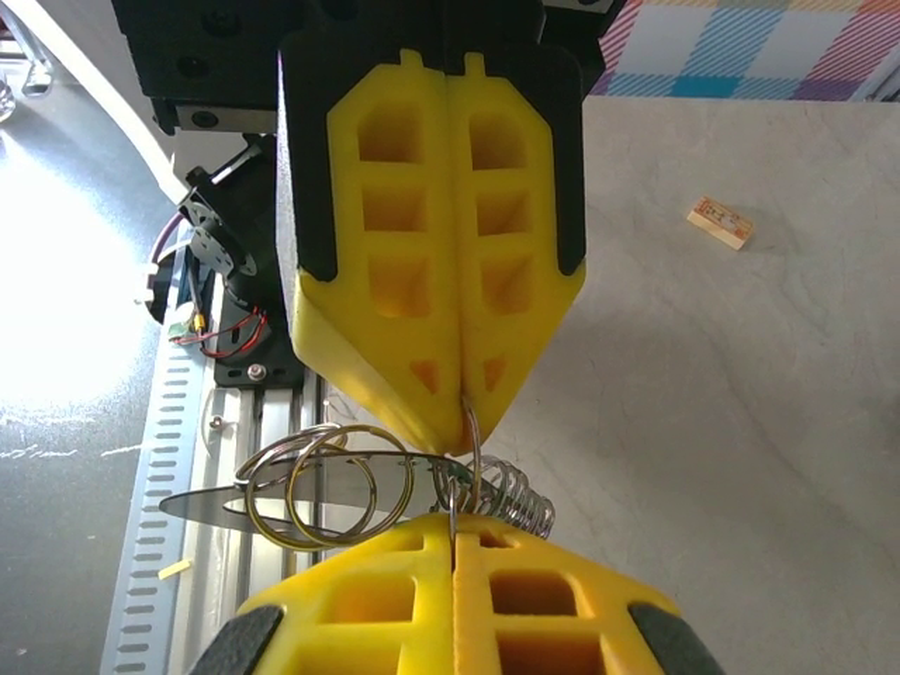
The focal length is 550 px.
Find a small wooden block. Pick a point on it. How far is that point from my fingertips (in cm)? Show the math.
Where the fingertips would meet: at (452, 547), depth: about 9.3 cm
Small wooden block: at (710, 217), depth: about 55.5 cm
Ahead = object depth - fingertip depth = 55.5 - 9.3 = 46.2 cm
Right of the fingertips: about 26.9 cm
Down from the fingertips: about -15.9 cm
Total distance = sqrt(ahead^2 + right^2 + down^2) = sqrt(46.2^2 + 26.9^2 + (-15.9)^2) = 55.8 cm
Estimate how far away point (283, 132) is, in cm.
8.7
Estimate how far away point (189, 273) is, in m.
0.490
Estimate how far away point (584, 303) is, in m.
0.511
